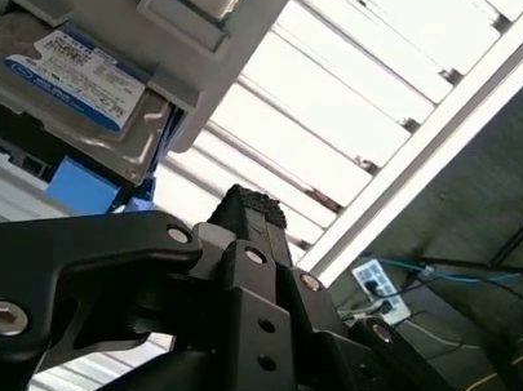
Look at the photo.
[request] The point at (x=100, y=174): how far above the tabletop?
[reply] Approximately 15.7 cm
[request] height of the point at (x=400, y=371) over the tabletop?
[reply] Approximately 27.7 cm
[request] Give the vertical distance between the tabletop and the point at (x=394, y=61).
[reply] Approximately 0.0 cm
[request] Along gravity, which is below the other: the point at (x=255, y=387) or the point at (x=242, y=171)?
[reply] The point at (x=242, y=171)
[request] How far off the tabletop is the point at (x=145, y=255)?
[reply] Approximately 26.9 cm
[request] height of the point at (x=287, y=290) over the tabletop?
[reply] Approximately 25.4 cm
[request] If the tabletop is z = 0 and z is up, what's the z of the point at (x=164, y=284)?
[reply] Approximately 26.7 cm
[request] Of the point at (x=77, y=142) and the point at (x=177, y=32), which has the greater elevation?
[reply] The point at (x=77, y=142)
